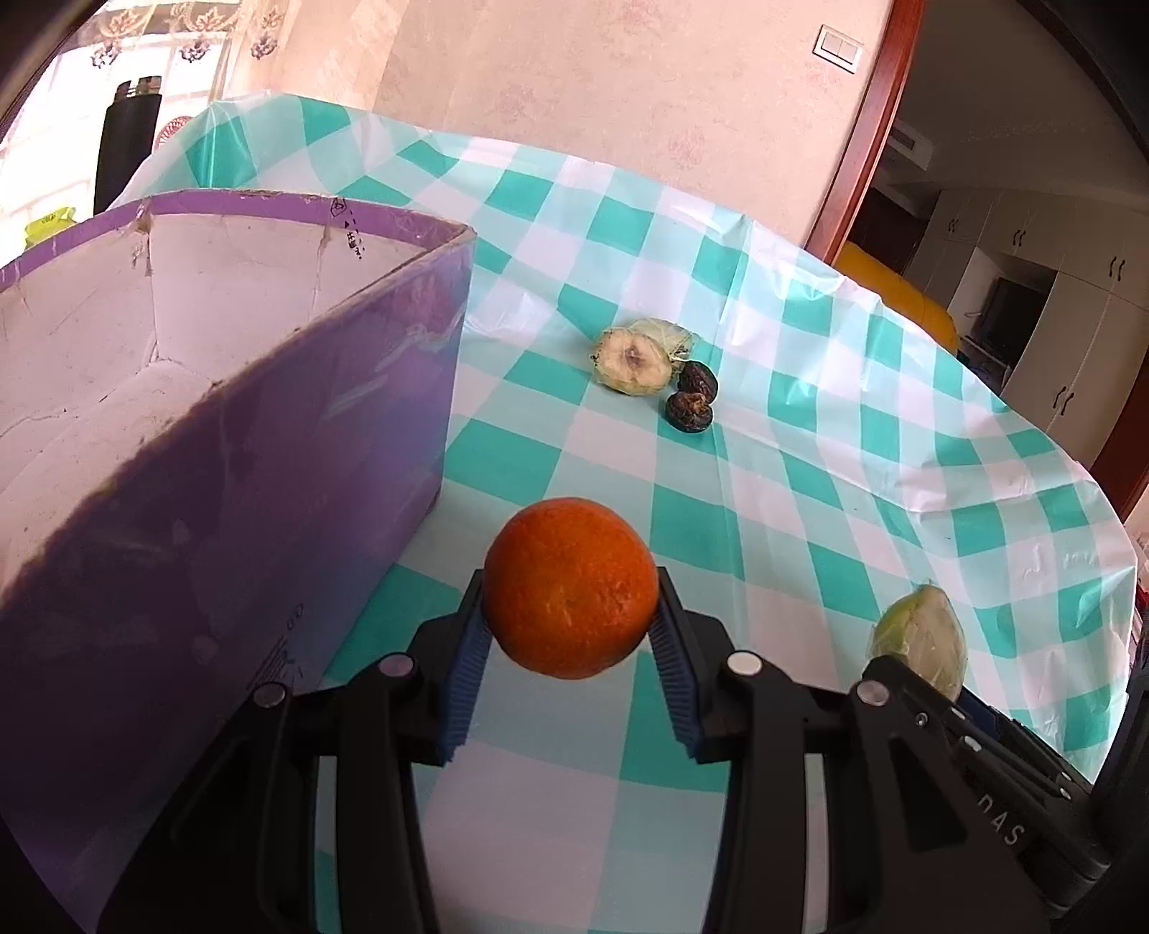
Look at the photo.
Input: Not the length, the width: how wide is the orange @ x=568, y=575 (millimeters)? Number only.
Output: 41
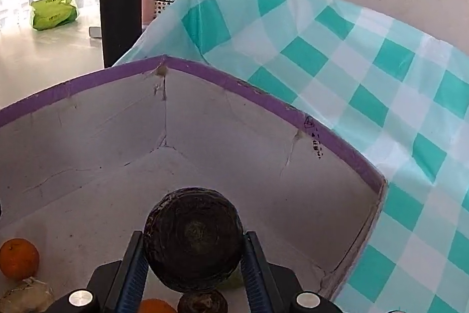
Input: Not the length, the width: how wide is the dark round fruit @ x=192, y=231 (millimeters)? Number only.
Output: 38
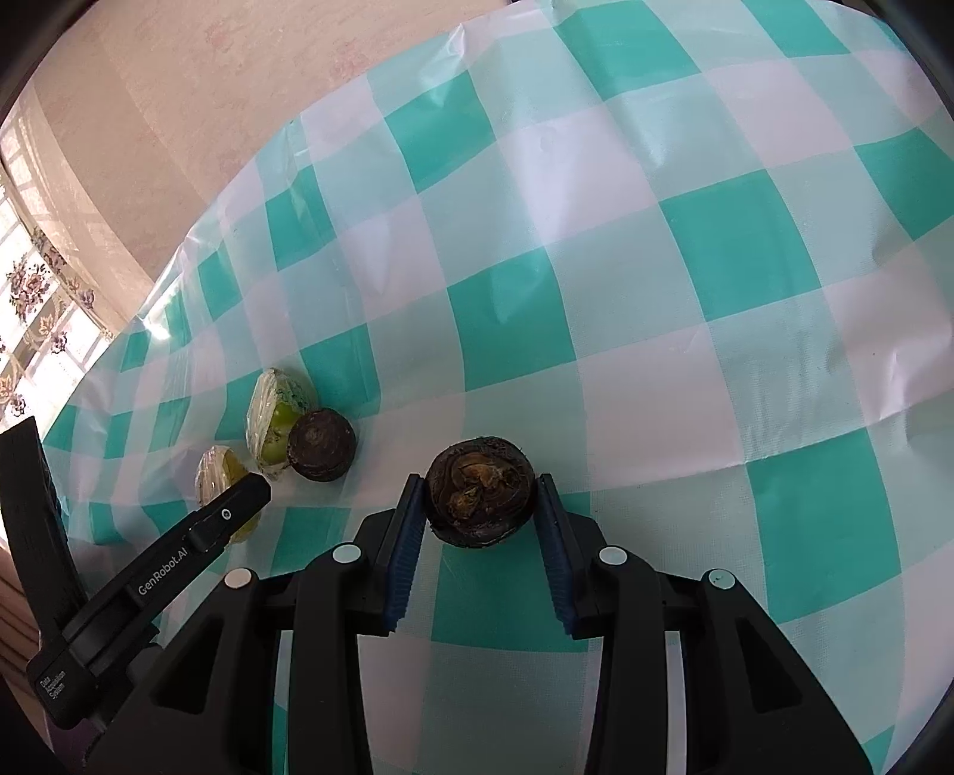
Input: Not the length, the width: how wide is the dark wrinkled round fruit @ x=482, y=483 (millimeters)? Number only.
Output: 33
